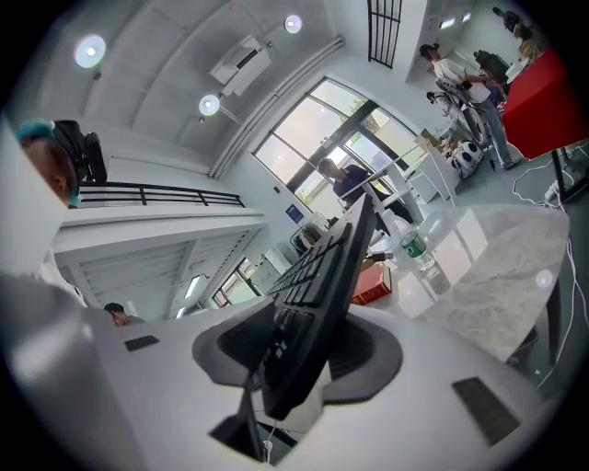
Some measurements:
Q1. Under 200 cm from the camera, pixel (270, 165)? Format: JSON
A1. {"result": false}

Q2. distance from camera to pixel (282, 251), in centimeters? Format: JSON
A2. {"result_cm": 336.9}

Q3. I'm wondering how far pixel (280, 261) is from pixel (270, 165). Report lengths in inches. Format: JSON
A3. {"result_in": 94.0}

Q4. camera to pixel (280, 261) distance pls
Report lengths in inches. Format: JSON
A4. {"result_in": 125.8}

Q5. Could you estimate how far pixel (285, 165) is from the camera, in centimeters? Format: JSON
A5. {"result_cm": 317.7}

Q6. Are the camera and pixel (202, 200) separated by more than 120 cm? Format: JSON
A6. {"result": true}

